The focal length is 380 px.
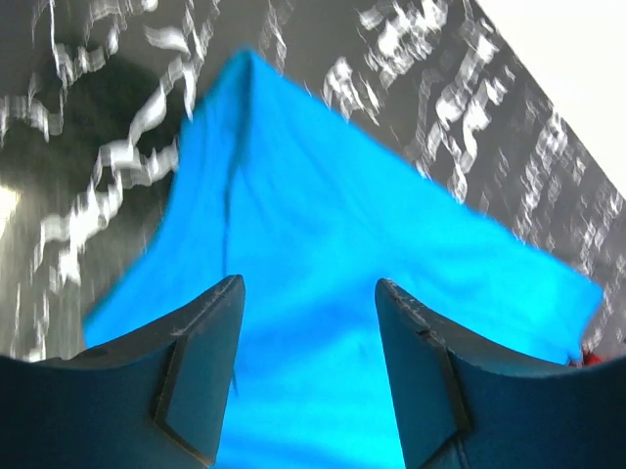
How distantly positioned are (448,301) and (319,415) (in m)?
0.18

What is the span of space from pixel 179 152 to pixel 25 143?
7.8cm

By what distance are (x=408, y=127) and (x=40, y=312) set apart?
29.7 centimetres

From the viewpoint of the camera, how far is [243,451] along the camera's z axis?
30.0 cm

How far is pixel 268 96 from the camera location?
24.8 cm

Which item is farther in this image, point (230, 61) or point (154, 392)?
point (230, 61)

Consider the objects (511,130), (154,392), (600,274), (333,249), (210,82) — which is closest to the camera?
(154,392)

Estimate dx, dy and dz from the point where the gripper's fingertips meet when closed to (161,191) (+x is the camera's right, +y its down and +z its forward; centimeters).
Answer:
(-9.3, -4.8, 8.7)

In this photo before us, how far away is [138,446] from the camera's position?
0.07 meters

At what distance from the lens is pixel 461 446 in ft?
0.22

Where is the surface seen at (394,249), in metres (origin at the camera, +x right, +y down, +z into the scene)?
(0.071, 0.010, 0.338)

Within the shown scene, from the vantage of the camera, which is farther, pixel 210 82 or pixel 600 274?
pixel 600 274

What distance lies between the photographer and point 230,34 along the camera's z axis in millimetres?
239

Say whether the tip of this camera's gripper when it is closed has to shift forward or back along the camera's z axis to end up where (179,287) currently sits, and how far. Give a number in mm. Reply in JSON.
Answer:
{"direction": "forward", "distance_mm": 100}

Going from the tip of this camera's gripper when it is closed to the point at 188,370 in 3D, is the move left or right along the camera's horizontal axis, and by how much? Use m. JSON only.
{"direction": "left", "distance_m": 0.027}

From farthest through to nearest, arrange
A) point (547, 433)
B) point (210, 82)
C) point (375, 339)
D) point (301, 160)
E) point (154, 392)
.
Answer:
point (375, 339) > point (301, 160) > point (210, 82) > point (154, 392) > point (547, 433)

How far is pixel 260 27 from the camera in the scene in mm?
248

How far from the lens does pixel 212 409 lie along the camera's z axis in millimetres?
107

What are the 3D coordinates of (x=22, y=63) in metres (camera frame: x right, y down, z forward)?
(-0.147, -0.088, 0.190)

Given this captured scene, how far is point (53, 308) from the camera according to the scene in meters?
0.22

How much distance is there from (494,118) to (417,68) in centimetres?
11.7

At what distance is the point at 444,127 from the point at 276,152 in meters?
0.18

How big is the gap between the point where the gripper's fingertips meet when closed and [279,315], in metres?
0.15

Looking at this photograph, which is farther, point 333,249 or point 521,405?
point 333,249

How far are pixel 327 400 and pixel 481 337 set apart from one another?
0.28 metres

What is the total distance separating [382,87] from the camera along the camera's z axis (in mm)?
307

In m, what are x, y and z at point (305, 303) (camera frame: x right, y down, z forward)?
(-0.007, 0.051, 0.301)
